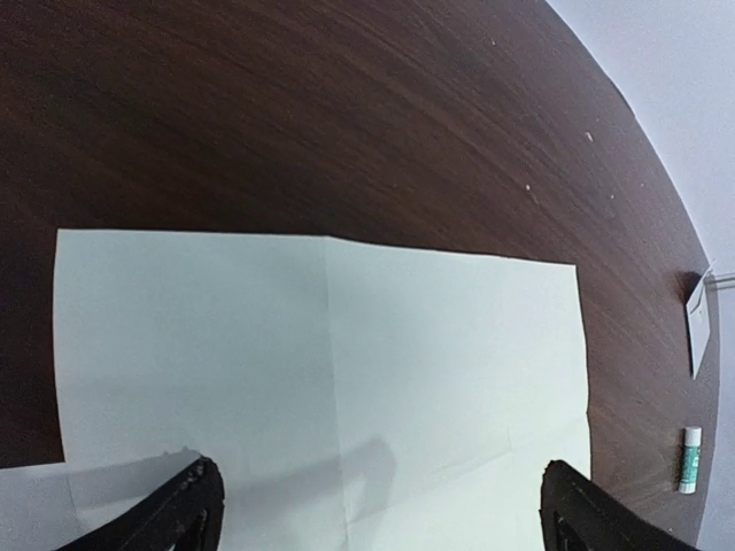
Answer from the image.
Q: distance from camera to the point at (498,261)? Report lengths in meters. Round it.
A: 0.18 m
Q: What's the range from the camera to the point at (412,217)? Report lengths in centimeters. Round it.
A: 15 cm
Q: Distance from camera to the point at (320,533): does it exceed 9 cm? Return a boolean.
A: true
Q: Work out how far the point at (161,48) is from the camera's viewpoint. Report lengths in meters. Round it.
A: 0.10 m
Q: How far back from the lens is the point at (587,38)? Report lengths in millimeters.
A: 358 mm
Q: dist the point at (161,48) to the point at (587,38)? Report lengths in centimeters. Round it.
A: 47 cm
